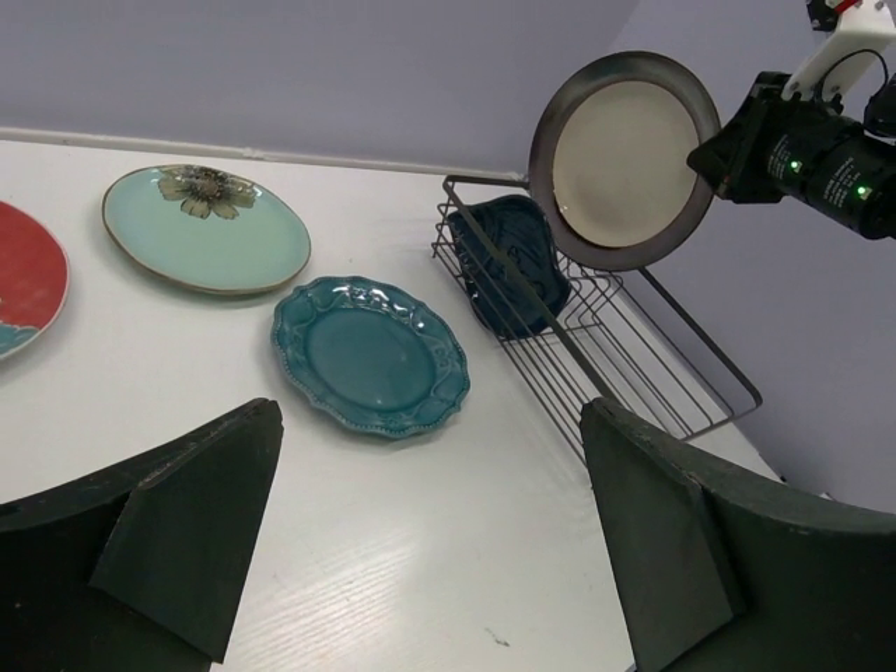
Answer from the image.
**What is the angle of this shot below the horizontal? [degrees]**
39

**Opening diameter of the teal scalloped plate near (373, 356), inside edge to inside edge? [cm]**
18.0

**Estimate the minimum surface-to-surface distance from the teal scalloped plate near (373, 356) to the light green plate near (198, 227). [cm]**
1.9

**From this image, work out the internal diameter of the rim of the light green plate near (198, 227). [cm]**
17.9

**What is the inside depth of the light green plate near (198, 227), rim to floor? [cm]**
1.2

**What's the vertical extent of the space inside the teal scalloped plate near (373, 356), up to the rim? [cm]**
1.6

